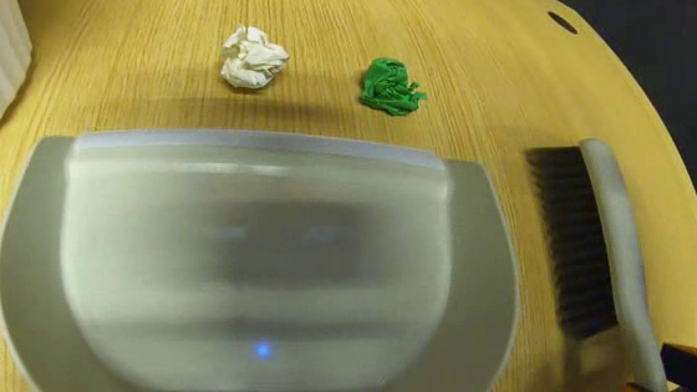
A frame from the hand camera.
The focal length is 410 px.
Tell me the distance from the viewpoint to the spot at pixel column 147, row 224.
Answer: 122 mm
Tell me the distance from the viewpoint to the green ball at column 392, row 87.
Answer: 185 mm
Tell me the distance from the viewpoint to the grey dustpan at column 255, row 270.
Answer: 128 mm
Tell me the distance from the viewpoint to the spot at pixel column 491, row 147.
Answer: 210 mm
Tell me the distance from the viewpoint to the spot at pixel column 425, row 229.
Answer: 153 mm
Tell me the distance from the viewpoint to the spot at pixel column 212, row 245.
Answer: 127 mm
